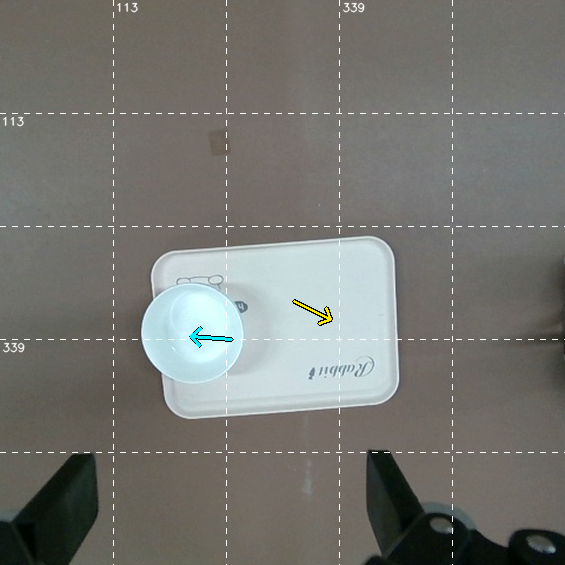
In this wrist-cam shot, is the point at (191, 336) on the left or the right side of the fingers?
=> left
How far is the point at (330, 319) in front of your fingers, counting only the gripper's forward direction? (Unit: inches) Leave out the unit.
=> 16.6
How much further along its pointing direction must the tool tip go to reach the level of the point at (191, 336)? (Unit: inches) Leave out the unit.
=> 16.1
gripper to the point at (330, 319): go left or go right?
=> right
